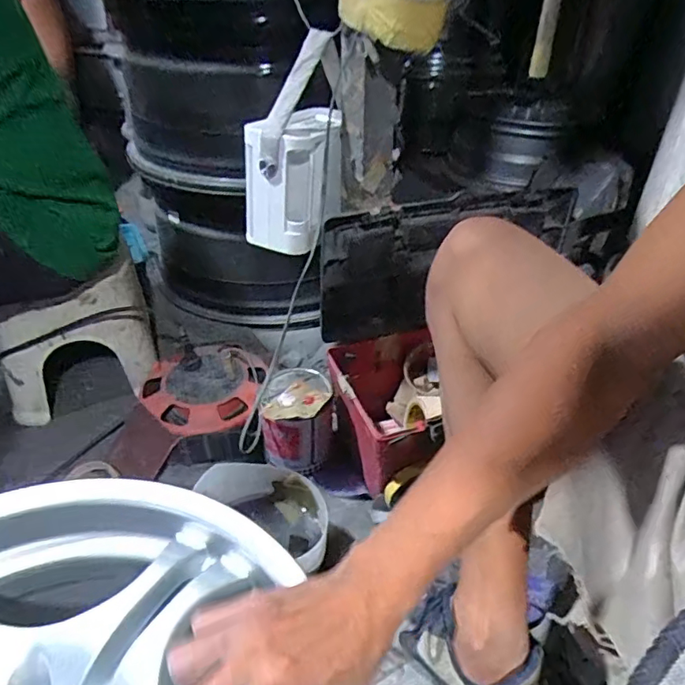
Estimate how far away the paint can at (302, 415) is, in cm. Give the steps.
Opposite edges: (300, 368), (300, 473)
Physical span ≈ 15.6 cm
Apparent span = 473 - 368 = 105 px
Focal length ≈ 530 px
Distance = focal length · physical span / apparent span = 530 · 15.6 / 105 = 78.7 cm
